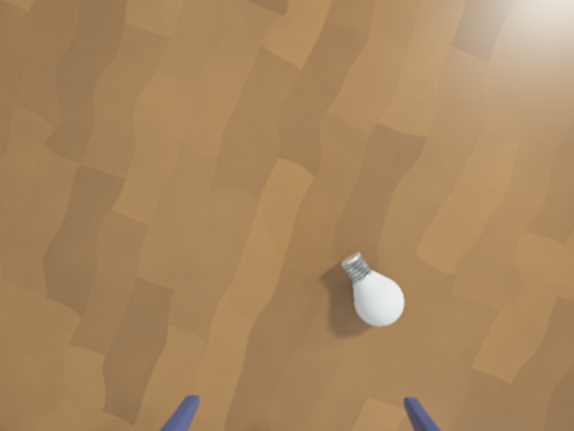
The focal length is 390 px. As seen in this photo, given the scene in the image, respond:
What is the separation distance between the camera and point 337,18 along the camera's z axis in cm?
20.9

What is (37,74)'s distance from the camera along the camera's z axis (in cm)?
22.1

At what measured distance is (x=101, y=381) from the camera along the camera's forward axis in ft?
0.75

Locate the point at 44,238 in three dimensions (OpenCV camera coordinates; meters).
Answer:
(-0.136, 0.013, 0.226)

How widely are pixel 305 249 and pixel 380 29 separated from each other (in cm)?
12.6

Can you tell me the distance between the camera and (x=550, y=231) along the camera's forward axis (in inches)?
8.24

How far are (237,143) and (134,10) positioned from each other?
0.09 metres

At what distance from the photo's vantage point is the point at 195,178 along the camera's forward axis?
0.22 meters

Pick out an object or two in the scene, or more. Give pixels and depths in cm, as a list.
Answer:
- bulb (373, 292): 19.4 cm

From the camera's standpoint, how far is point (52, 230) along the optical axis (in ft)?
0.74

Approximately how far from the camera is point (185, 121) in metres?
0.22

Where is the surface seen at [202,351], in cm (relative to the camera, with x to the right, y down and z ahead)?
(-4.8, 7.7, 22.5)

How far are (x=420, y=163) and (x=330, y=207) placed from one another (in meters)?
0.05

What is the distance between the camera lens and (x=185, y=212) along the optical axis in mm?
220

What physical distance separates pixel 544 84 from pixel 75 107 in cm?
25.5
